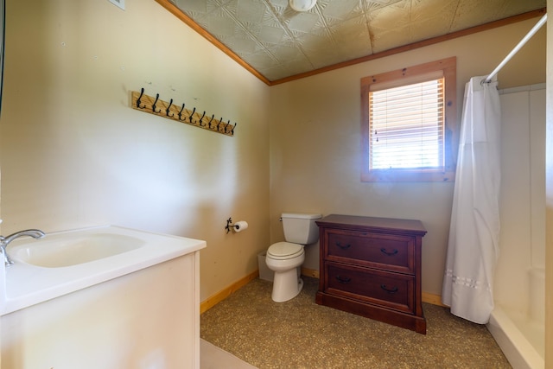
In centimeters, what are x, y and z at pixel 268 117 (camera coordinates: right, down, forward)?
(-10, -85, 272)

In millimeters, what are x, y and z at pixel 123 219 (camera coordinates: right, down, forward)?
(-954, 215, 1338)

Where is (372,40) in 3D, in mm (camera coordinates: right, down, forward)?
(861, -1290, 1923)

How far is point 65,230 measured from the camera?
1.10m

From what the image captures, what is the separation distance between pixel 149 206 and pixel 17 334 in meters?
1.02

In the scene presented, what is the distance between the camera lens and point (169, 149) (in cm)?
160

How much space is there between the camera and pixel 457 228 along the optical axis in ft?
5.50

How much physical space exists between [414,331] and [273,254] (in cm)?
118

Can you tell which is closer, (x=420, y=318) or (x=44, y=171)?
(x=44, y=171)

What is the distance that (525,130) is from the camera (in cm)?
157

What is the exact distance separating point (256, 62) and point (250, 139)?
81 centimetres

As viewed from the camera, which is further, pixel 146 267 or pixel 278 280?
pixel 278 280

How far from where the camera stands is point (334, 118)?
7.65 feet

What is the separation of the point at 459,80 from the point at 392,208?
48.2 inches

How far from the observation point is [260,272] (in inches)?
95.5

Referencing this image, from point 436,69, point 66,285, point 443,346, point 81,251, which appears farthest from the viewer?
point 436,69

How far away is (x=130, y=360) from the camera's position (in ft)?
2.37

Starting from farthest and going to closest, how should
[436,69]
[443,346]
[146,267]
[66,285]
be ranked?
[436,69] > [443,346] > [146,267] > [66,285]

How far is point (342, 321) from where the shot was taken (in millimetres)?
1684

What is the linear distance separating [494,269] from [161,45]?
2.92 metres

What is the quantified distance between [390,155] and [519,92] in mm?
943

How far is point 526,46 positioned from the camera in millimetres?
1633

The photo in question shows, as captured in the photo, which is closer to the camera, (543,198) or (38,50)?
(38,50)
